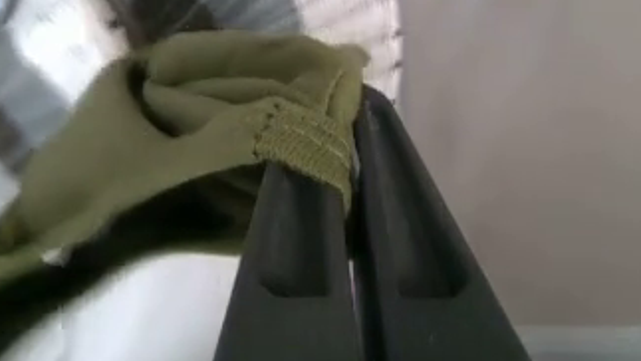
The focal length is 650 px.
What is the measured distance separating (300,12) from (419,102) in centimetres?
60.3

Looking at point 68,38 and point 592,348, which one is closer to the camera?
point 68,38

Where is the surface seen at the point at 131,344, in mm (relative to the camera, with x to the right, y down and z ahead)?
(-268, 230, 914)

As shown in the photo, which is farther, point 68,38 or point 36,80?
point 36,80

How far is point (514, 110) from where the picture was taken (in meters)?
1.188

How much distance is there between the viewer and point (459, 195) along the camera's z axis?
1219 mm

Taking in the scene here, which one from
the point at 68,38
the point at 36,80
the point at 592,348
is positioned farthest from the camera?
the point at 592,348

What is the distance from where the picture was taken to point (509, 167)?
3.824 feet

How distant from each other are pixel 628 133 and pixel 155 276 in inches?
30.06

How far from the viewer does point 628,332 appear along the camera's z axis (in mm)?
972

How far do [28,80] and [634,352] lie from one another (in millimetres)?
896

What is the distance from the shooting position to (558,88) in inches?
44.82

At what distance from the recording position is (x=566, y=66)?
1.141 meters

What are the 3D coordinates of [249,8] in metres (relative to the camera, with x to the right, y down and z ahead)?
(-0.095, -0.226, 0.825)

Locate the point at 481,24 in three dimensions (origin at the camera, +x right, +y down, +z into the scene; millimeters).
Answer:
(320, -314, 1286)

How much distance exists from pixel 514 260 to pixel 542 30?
1.394ft

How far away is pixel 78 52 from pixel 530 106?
34.66 inches

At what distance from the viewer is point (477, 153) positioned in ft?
3.988

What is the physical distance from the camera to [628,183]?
1.021m

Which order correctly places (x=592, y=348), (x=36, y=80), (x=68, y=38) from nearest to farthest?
1. (x=68, y=38)
2. (x=36, y=80)
3. (x=592, y=348)

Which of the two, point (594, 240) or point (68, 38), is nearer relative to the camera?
point (68, 38)

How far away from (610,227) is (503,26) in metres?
0.445

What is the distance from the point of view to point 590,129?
3.547ft
